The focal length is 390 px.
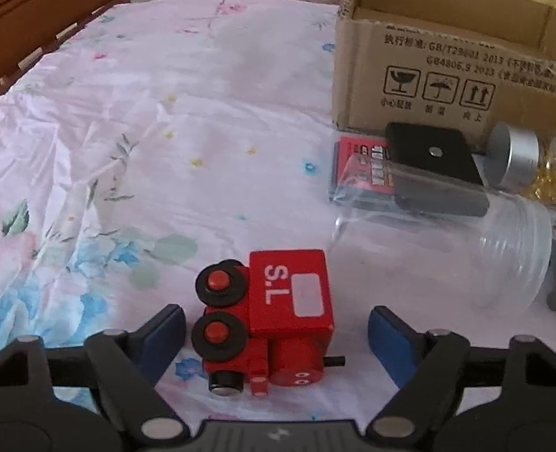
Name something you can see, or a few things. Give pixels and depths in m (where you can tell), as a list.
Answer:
- open cardboard box (488, 74): 0.194 m
- clear plastic jar (447, 245)
- red packet (362, 173)
- black block (435, 170): 0.198 m
- red toy train (269, 318): 0.129 m
- flowered tablecloth (81, 139): 0.237 m

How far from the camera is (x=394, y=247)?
0.19 meters

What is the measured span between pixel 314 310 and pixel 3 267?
164 millimetres

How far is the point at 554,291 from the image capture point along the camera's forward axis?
15.9 centimetres

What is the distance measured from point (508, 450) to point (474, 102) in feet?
0.70

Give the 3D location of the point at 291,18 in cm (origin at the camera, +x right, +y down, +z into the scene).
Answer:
(1.4, -22.3, 38.4)

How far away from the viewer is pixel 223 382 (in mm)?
125

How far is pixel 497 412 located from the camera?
5.9 centimetres

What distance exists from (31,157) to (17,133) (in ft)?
0.14

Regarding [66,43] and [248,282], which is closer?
[248,282]

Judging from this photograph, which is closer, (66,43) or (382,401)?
(382,401)

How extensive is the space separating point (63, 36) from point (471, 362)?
1.651ft

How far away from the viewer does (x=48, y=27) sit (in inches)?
17.21

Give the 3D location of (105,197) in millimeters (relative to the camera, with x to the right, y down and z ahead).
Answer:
(-96, -16, 203)

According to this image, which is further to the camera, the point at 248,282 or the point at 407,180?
the point at 407,180

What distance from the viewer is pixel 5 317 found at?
0.504 ft

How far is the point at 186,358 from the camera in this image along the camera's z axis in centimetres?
15.0

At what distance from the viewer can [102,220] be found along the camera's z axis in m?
0.19
